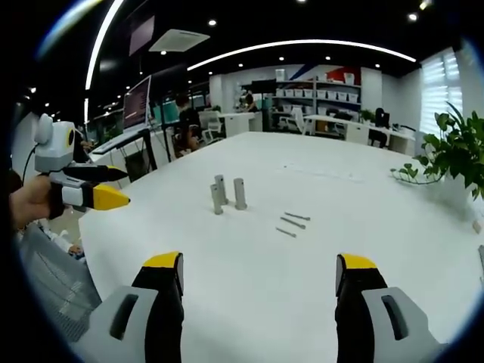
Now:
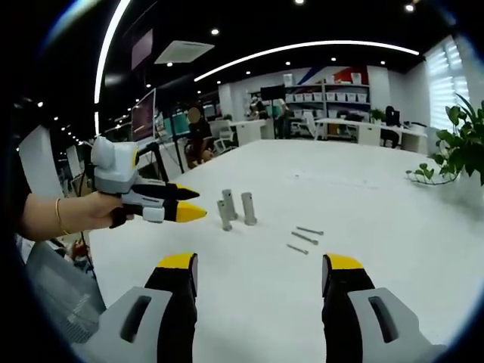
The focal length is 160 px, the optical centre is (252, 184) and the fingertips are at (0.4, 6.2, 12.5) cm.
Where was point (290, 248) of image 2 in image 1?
[278, 232]
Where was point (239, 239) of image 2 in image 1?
[230, 222]
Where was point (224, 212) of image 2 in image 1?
[217, 196]
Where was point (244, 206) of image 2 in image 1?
[236, 192]
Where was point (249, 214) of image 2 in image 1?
[240, 199]
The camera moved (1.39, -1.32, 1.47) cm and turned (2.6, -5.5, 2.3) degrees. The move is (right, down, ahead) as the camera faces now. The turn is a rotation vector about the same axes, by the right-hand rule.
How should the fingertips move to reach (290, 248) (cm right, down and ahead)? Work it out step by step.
In image 1: (278, 232)
Lens distortion: small
Without the rotation = (278, 232) rotated by (-2.6, 5.5, -2.3) degrees = (297, 240)
Parallax in y = 240 - 248 = -8 px, too small to triangulate
Depth ≈ 23.9 cm
Right of the camera ≈ 6.1 cm
Down from the camera ≈ 10.4 cm
From the fingertips = (right, down, depth) - fingertips = (6.1, 10.4, 23.9) - (0.4, 6.2, 12.5) = (5.7, 4.2, 11.4) cm
Would the fingertips close on that exact spot? no
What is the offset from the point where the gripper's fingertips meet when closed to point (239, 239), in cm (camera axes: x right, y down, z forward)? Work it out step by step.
In image 1: (230, 222)
Lens distortion: small
Without the rotation = (230, 222) rotated by (-2.6, 5.5, -2.3) degrees = (247, 230)
Parallax in y = 230 - 239 = -9 px, too small to triangulate
Depth ≈ 27.5 cm
Right of the camera ≈ -2.4 cm
Down from the camera ≈ 9.8 cm
From the fingertips = (right, down, depth) - fingertips = (-2.4, 9.8, 27.5) - (0.4, 6.2, 12.5) = (-2.8, 3.6, 15.0) cm
Would the fingertips close on that exact spot? no
